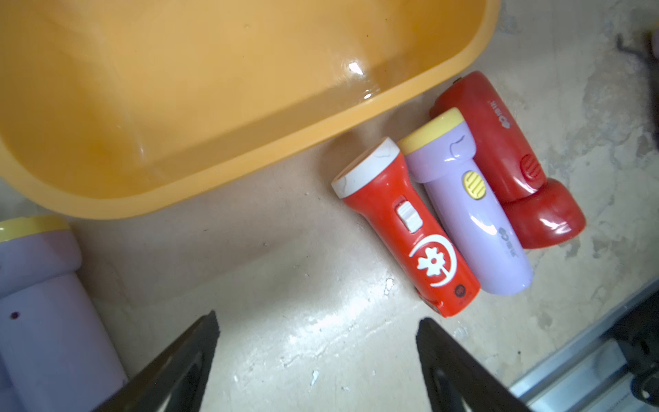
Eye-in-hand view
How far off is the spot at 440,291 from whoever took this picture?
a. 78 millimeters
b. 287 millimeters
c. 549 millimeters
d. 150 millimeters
d. 150 millimeters

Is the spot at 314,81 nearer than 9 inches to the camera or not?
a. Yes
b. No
a. Yes

